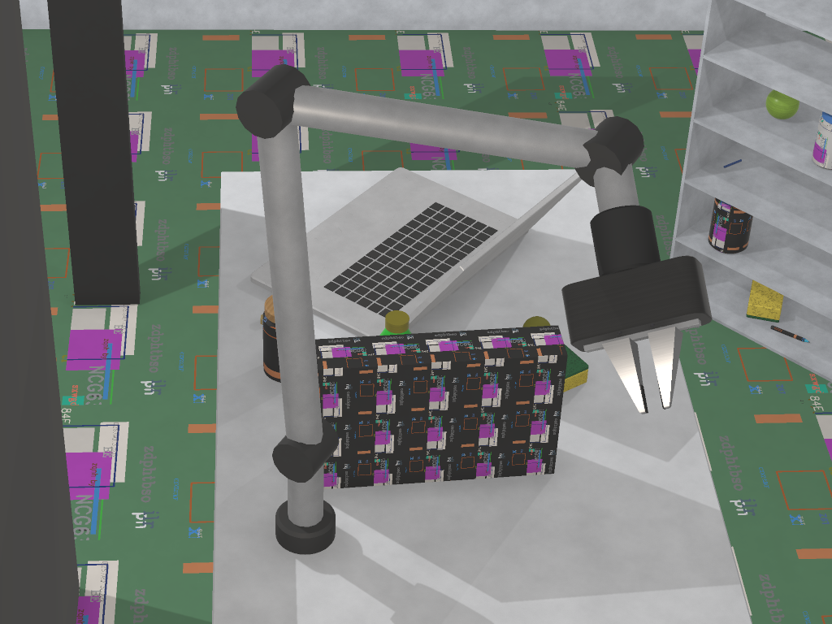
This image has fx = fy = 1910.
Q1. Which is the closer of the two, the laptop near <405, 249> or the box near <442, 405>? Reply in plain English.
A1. The nearer one is the box.

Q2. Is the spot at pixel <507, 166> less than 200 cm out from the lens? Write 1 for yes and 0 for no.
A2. 0

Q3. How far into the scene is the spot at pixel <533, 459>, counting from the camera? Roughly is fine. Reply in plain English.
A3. Close to 235 cm.

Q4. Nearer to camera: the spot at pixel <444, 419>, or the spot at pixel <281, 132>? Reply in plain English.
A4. The spot at pixel <281, 132>, by the look of it.

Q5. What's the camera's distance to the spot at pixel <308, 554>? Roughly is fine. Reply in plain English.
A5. Roughly 224 cm from the viewpoint.

